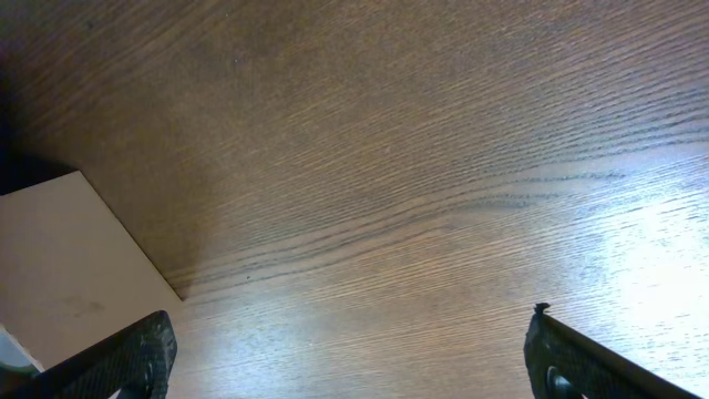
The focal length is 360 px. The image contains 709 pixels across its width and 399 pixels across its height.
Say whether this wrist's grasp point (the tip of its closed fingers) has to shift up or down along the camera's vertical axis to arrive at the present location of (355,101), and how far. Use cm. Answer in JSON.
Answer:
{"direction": "up", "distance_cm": 9.2}

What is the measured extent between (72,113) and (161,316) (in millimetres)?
245

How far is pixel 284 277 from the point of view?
27.4 centimetres

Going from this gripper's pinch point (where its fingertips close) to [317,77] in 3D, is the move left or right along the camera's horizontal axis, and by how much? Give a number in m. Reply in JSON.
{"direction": "left", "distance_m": 0.020}

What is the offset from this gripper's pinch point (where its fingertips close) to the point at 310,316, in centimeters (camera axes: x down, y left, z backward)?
(5.8, 3.2, -18.8)

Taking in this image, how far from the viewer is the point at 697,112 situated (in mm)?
179

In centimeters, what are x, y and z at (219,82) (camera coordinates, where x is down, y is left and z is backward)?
(-7.3, 8.3, -22.5)

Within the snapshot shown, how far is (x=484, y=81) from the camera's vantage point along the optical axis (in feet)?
0.637

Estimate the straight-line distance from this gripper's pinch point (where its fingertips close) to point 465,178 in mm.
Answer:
147

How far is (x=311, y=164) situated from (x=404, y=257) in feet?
0.291

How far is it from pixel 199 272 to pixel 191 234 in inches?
1.35

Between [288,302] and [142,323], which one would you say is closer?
[142,323]

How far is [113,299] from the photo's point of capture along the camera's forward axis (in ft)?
0.846

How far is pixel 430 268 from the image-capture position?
0.244 m

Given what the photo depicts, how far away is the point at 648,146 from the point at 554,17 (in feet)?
0.282

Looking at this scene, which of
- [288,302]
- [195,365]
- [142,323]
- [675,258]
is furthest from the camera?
[195,365]

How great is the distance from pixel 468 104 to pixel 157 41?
7.63 inches

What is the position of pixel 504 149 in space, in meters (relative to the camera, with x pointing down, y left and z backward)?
(-0.028, -0.088, -0.205)

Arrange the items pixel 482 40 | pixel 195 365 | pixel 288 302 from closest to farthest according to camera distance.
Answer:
pixel 482 40 < pixel 288 302 < pixel 195 365

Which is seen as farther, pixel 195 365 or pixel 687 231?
pixel 195 365

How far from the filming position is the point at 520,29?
18.2cm

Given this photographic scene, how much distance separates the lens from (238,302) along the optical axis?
0.293 meters

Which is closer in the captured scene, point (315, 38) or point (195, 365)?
point (315, 38)

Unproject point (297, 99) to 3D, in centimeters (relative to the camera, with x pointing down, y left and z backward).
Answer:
(-6.0, 3.3, -21.9)

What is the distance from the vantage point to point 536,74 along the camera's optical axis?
188mm

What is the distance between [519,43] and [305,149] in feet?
0.439

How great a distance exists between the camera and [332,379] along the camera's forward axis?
30.4 cm
